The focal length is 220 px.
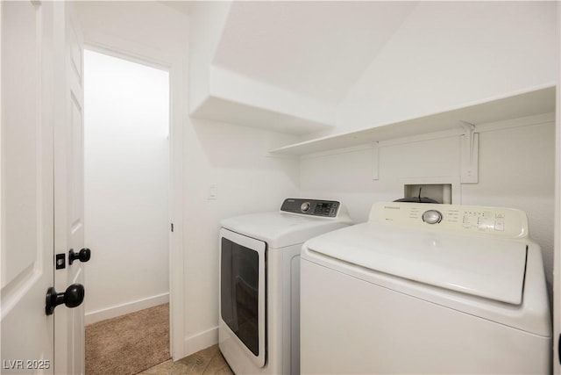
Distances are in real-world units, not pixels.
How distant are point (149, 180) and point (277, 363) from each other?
80.4 inches

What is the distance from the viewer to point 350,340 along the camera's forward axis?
833 millimetres

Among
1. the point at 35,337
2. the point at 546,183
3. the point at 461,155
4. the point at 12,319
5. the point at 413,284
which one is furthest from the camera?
the point at 461,155

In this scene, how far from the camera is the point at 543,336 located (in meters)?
0.50

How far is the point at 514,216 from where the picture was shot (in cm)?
96

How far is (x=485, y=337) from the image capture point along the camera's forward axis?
56 cm

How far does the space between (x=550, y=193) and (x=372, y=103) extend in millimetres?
1113

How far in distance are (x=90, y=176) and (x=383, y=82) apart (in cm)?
266

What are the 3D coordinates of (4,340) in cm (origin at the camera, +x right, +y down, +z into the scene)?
(-47, 26, 38)

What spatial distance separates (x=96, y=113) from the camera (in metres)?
2.05

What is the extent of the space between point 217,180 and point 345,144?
1.10 metres

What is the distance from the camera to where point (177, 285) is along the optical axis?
1.68 m

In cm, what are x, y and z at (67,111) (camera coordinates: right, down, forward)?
(-81, -29, 84)

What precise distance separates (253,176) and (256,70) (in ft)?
2.94

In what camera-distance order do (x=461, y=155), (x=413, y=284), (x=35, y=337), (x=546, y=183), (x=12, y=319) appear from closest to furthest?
(x=12, y=319) → (x=35, y=337) → (x=413, y=284) → (x=546, y=183) → (x=461, y=155)

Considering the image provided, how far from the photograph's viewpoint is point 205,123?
179 cm

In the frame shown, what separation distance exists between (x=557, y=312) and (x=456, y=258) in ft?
0.94

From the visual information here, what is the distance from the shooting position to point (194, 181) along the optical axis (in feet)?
5.72

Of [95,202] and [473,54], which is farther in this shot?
[95,202]

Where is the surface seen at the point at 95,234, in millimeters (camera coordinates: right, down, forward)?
(-1743, 439, 2072)

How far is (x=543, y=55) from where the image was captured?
1.05 metres

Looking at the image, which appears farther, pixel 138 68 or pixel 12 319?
pixel 138 68

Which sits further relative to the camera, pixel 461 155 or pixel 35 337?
pixel 461 155
